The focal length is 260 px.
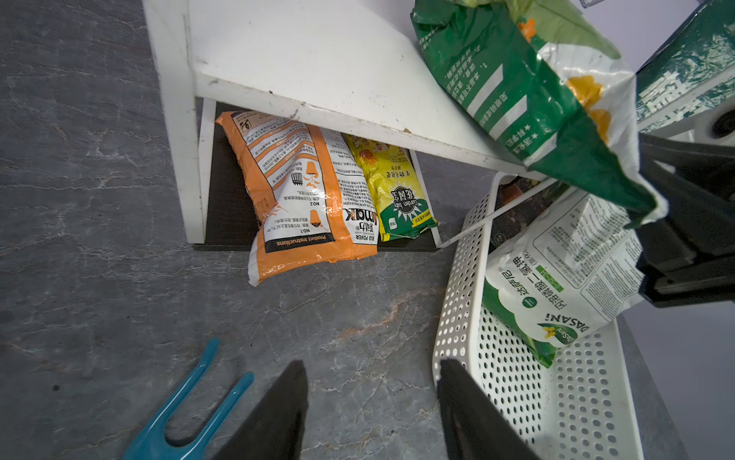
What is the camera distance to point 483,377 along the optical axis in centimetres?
32.0

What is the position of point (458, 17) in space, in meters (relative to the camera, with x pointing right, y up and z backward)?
(0.060, 0.133, -0.175)

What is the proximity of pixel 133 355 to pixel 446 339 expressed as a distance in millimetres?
270

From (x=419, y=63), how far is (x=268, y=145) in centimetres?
14.9

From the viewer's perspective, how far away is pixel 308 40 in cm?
14.9

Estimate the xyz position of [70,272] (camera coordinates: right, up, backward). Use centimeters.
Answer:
(-22.0, -3.1, -18.9)

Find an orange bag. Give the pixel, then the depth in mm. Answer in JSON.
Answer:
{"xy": [302, 199], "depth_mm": 219}

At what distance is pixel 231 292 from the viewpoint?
232 mm

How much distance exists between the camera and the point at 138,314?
0.197 m

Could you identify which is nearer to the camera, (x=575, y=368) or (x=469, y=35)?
(x=469, y=35)

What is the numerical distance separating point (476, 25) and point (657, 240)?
0.542 ft

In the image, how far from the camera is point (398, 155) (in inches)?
13.72

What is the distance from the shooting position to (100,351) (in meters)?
0.180

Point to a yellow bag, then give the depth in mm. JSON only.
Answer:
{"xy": [393, 191], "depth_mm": 330}

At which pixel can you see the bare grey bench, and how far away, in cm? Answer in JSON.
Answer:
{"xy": [358, 298], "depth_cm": 28.6}

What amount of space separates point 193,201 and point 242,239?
0.268 feet

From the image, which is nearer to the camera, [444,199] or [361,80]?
[361,80]

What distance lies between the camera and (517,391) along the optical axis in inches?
13.08

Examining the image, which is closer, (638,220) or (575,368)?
(638,220)

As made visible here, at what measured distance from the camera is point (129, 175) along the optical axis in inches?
9.14
